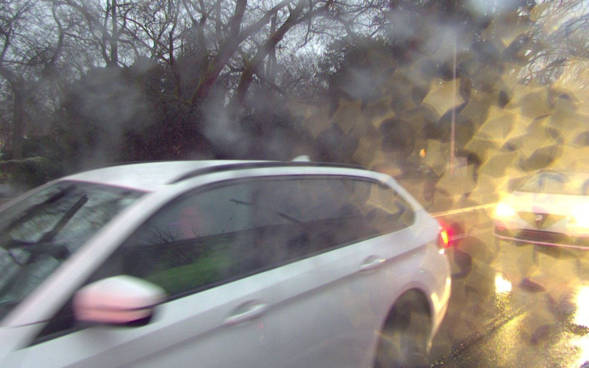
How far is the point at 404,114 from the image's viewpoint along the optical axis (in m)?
15.1

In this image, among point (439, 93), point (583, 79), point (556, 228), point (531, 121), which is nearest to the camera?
point (556, 228)

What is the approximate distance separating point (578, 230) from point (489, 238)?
1.25 m

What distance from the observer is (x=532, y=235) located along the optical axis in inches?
312

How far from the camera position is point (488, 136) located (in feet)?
65.2

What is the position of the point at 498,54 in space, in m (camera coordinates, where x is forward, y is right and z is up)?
(19.20, 8.39, 5.25)

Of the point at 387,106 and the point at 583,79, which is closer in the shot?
the point at 387,106

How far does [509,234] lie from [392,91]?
9.09m

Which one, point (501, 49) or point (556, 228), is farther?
point (501, 49)

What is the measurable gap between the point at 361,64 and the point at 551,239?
9494 mm

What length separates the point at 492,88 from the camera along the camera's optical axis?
784 inches

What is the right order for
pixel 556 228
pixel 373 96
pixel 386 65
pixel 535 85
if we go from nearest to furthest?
pixel 556 228 → pixel 373 96 → pixel 386 65 → pixel 535 85

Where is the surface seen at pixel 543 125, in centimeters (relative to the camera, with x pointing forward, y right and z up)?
(2715, 1416, 333)

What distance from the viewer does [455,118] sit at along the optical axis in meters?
19.1

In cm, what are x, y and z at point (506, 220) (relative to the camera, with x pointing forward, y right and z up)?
(832, 369, -60)

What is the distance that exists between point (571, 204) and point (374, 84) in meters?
8.16

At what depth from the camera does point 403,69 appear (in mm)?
16483

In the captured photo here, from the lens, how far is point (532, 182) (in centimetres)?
800

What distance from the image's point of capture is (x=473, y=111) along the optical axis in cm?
1986

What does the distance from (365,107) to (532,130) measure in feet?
55.2

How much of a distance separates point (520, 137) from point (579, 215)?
848 inches

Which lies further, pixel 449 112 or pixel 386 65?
pixel 449 112

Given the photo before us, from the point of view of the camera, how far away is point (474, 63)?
2128 cm
